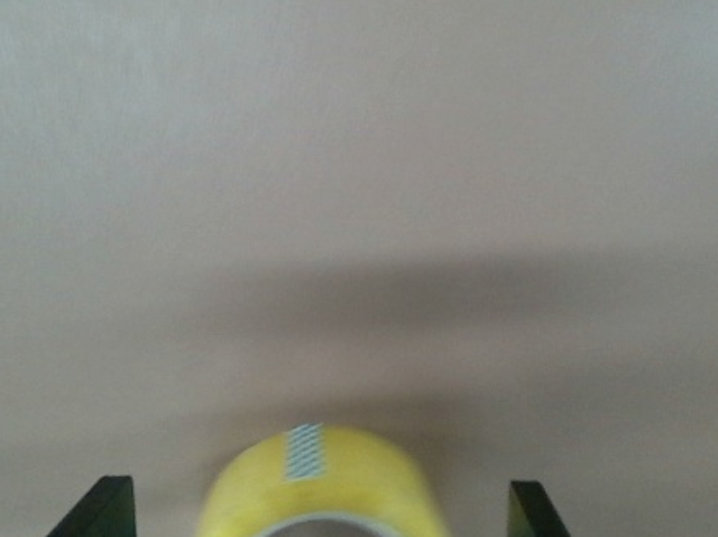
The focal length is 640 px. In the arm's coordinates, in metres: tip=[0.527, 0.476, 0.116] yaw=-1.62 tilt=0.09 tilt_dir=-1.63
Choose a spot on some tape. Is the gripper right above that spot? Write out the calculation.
Tape: pixel (312, 473)
Spot straight below the gripper: (319, 365)
Error right in the image ≈ -0.004 m
Error up in the image ≈ -0.027 m
Image right, in the arm's axes = (cos(yaw), sin(yaw)) = (cos(-1.62), sin(-1.62)) = (-0.049, -0.999)
Image up, in the arm's axes = (-sin(yaw), cos(yaw)) = (0.999, -0.049)
Move = error right * image right + error up * image up = -0.004 * (-0.049, -0.999) + (-0.027) * (0.999, -0.049) = (-0.027, 0.005) m
Target = tip + move = (0.527, 0.476) + (-0.027, 0.005) = (0.500, 0.481) m
Distance to move = sqrt((-0.027)^2 + 0.005^2) = 0.027 m
Lined up (within 0.02 m)? 0.027 >= 0.02, so no
